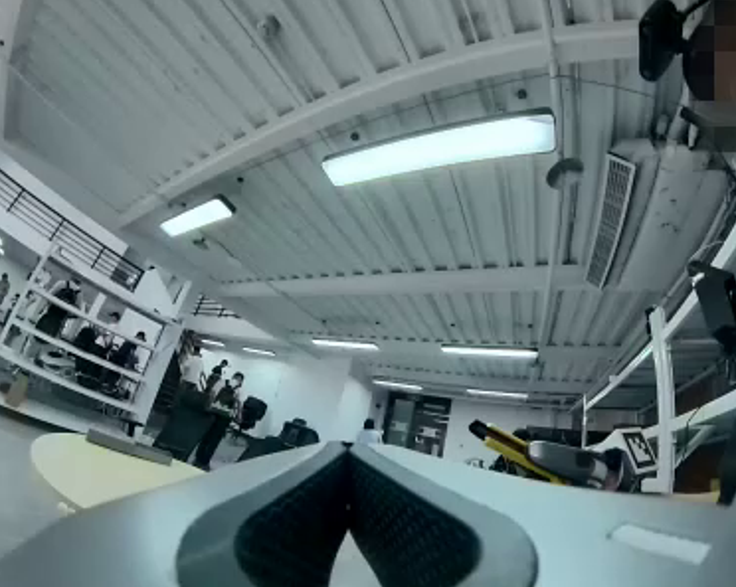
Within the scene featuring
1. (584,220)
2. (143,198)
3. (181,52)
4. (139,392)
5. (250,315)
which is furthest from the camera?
(250,315)

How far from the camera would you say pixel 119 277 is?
7.553m

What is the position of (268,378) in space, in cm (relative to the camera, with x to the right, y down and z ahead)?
(-208.2, 179.5, 591.7)

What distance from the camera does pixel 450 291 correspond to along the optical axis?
2.989 m

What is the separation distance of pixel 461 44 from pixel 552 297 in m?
2.654

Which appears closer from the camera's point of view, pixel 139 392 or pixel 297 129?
pixel 297 129

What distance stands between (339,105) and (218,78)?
0.873 meters

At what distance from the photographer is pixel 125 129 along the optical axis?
1.942 m

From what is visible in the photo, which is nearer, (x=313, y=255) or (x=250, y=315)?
(x=313, y=255)

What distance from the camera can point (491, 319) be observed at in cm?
370.4

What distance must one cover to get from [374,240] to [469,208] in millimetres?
963

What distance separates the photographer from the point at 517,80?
1.240 metres

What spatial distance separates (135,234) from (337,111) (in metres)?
3.724

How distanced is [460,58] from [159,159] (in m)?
2.592

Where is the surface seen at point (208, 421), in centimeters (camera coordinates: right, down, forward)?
(-126.8, 104.1, 209.8)

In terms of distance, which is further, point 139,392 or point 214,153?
point 139,392

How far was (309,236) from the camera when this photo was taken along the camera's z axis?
299.6 centimetres

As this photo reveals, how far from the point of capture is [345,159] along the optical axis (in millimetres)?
1551

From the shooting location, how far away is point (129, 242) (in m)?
3.462

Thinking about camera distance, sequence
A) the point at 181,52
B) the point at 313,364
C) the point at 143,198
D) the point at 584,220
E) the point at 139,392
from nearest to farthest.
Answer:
the point at 181,52 < the point at 584,220 < the point at 143,198 < the point at 139,392 < the point at 313,364

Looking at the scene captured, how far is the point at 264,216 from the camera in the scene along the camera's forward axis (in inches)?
111.29

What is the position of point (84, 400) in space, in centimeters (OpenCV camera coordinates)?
(-408.1, 156.2, 312.5)

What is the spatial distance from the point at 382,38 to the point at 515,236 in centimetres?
174.5
